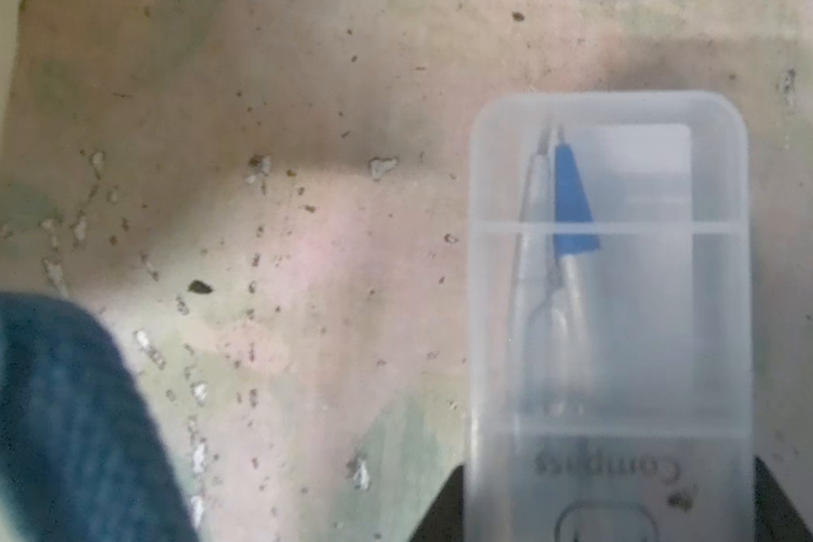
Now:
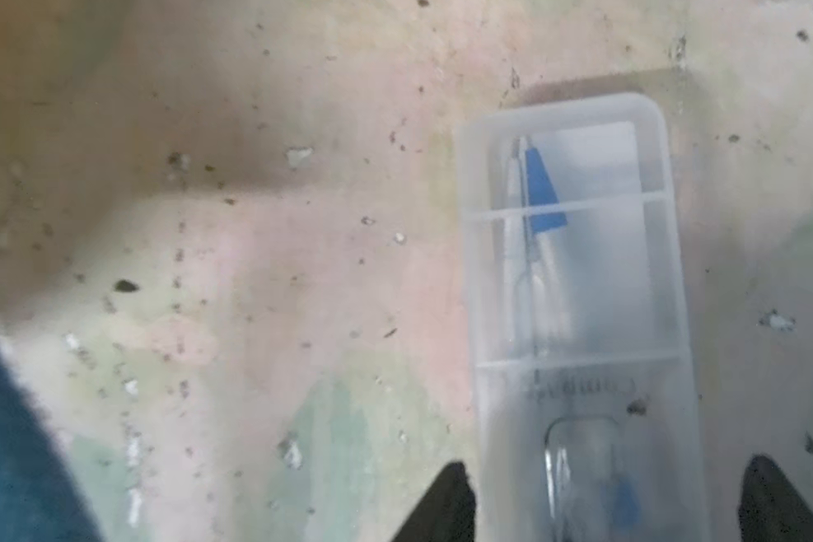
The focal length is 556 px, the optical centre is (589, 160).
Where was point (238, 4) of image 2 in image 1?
[328, 7]
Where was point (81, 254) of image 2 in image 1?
[156, 251]
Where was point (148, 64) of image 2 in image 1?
[234, 63]
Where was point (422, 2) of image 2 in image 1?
[517, 17]
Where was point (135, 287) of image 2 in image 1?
[209, 288]
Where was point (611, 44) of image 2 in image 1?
[715, 71]
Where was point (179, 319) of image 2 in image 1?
[252, 325]
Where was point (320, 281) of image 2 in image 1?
[398, 297]
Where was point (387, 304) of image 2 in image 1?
[467, 326]
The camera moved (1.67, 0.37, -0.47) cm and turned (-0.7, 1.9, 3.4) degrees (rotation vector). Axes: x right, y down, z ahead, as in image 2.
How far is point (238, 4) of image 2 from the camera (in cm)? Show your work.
Same point in image 1: (328, 7)
Lens distortion: small, but non-square pixels can throw off triangulation
Estimated depth ≈ 13.5 cm
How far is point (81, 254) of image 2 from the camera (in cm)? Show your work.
Same point in image 1: (156, 251)
Lens distortion: small
With the camera's turn undone = (156, 251) rotated by (0.7, -1.9, -3.4) degrees = (133, 273)
Parallax in x = 133 − 81 = 52 px
Pixels from centre = 133 − 589 = -456 px
Depth = (focal length × move right − pixels from centre × move ahead) ÷ parallax = (556 × 1.67 − (-456) × (-0.47)) ÷ 52 = (928.52 − 214.32) ÷ 52 = 714.2 ÷ 52 = 13.7 cm
